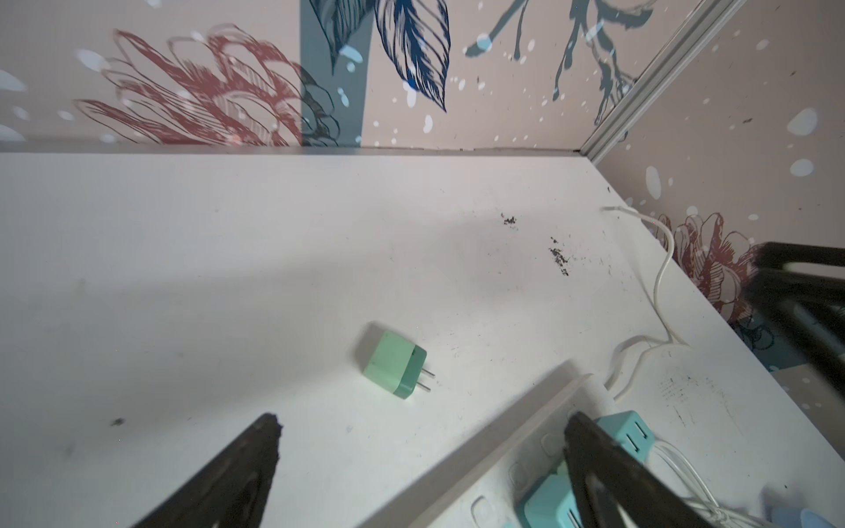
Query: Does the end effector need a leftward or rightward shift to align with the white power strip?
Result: right
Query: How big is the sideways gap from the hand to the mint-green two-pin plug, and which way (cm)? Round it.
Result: 2 cm to the left
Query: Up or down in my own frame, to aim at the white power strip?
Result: down
